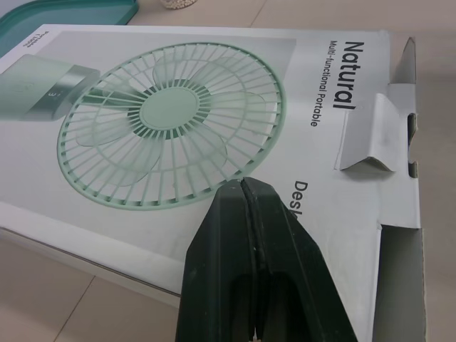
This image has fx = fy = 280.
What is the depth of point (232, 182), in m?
0.106
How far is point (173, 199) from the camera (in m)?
0.113
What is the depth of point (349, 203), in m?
0.100
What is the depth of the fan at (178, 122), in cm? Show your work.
Physical size ≈ 11.3 cm
Edges: (66, 179), (274, 75)
Apparent size = √((274 - 66)² + (179 - 75)²) = 233 px
Distance from the camera = focal length × physical size / apparent size = 280 × 11.3 / 233 = 13.6 cm
